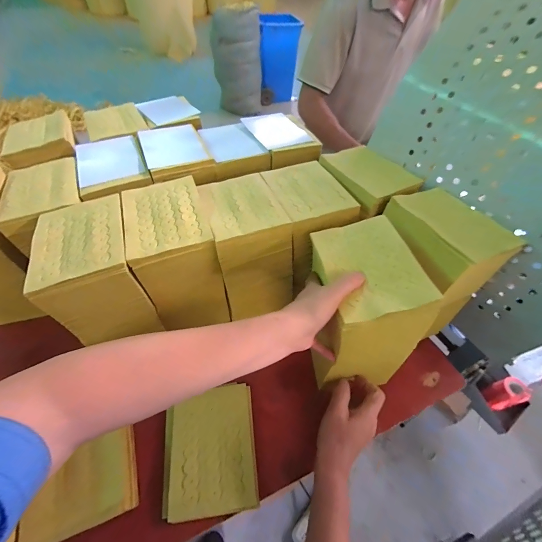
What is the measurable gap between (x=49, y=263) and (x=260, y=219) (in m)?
0.286

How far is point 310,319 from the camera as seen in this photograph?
0.306 m

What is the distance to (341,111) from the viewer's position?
0.950 meters

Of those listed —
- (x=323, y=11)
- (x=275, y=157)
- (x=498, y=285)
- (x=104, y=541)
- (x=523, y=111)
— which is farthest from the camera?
(x=323, y=11)

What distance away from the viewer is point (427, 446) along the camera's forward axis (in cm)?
116.0

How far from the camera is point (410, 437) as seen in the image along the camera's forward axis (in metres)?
1.182

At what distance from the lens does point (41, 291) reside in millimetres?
334

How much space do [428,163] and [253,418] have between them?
0.531 metres

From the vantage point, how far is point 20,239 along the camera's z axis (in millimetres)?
433

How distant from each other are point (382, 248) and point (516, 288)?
25.2 centimetres

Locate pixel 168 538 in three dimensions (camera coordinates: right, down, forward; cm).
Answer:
(-13.6, 35.4, 36.5)

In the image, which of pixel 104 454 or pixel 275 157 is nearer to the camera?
pixel 104 454

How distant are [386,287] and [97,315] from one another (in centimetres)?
40.3

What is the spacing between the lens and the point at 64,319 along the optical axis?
38.1cm

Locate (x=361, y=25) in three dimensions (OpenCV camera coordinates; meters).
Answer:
(0.248, -0.674, 0.756)

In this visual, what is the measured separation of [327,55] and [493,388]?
129.7 centimetres

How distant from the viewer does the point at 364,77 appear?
875 mm

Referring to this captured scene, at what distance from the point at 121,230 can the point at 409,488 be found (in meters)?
1.438

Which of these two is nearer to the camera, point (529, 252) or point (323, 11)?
point (529, 252)

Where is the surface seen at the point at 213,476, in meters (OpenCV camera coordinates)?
(-0.082, 0.290, 0.390)

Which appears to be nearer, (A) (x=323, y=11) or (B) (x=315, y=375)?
(B) (x=315, y=375)

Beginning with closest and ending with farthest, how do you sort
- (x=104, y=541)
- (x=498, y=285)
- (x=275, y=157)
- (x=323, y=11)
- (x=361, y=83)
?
(x=104, y=541)
(x=498, y=285)
(x=275, y=157)
(x=323, y=11)
(x=361, y=83)

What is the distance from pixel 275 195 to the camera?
46.5cm
